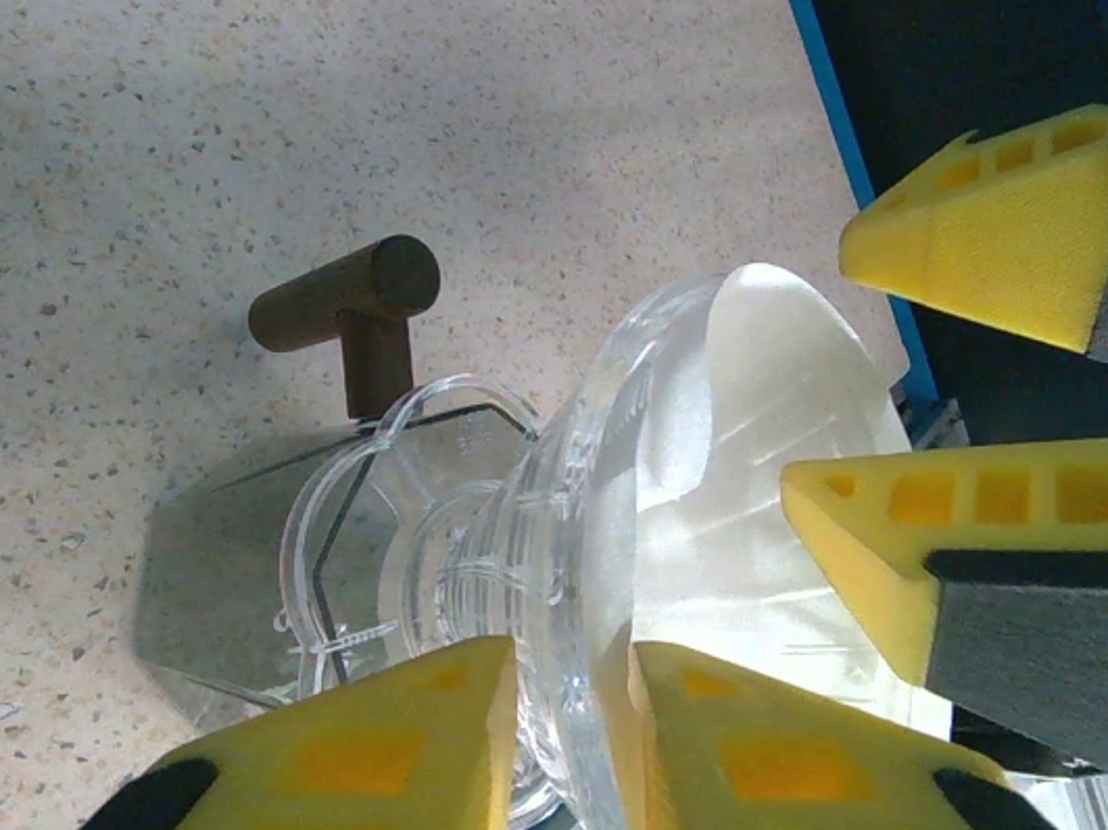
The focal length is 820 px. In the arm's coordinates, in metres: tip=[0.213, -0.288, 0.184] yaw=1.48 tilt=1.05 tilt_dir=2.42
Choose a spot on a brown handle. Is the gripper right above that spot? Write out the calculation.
Brown handle: pixel (355, 303)
Going straight down, the gripper lands at: (572, 682)
Gap right in the image ≈ 0.021 m (measured in the arm's xy plane; from this camera angle, the point appears left of the landing spot)
Gap up in the image ≈ 0.080 m
Image right, in the arm's axes = (cos(yaw), sin(yaw)) = (cos(1.48), sin(1.48)) = (0.091, 0.996)
Image up, in the arm's axes = (-sin(yaw), cos(yaw)) = (-0.996, 0.091)
Move = gap right × image right + gap up × image up = 0.021 × (0.091, 0.996) + 0.080 × (-0.996, 0.091) = (-0.078, 0.028) m
New position = tip + move = (0.213, -0.288) + (-0.078, 0.028) = (0.135, -0.260) m
Distance to move = √((-0.078)² + 0.028²) = 0.083 m
Lined up (within 0.02 m)? 0.083 ≥ 0.02, so no
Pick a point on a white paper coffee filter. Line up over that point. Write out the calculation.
White paper coffee filter: pixel (771, 428)
Going straight down, the gripper lands at: (572, 682)
Gap right in the image ≈ 0.073 m
Gap up in the image ≈ 0.046 m
Image right, in the arm's axes = (cos(yaw), sin(yaw)) = (cos(1.48), sin(1.48)) = (0.091, 0.996)
Image up, in the arm's axes = (-sin(yaw), cos(yaw)) = (-0.996, 0.091)
Move = gap right × image right + gap up × image up = 0.073 × (0.091, 0.996) + 0.046 × (-0.996, 0.091) = (-0.039, 0.077) m
New position = tip + move = (0.213, -0.288) + (-0.039, 0.077) = (0.174, -0.211) m
Distance to move = √((-0.039)² + 0.077²) = 0.086 m
Lined up to begin with (within 0.02 m)? 0.086 ≥ 0.02, so no
